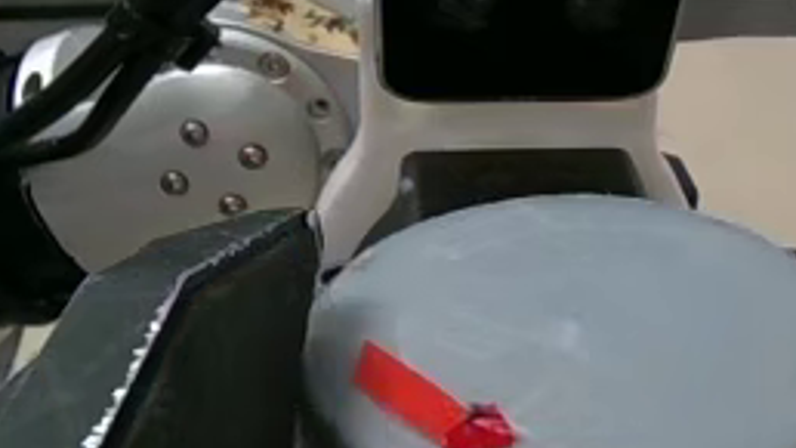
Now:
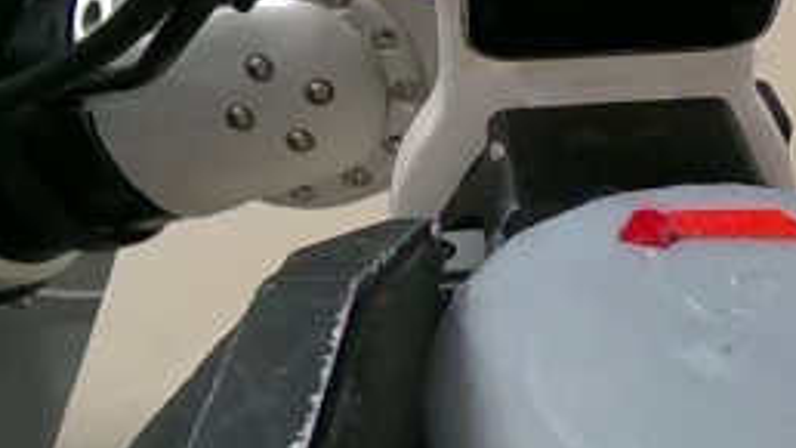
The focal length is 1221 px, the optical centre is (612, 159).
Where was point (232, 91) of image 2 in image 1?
[168, 156]
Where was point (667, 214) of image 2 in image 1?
moved
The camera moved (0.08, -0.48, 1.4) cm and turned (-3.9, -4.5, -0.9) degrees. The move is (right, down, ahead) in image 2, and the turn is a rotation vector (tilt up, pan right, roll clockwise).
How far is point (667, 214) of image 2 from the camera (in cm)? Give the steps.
Match in image 1: it moved, so can't triangulate
Depth by eye ~ 10.6 cm
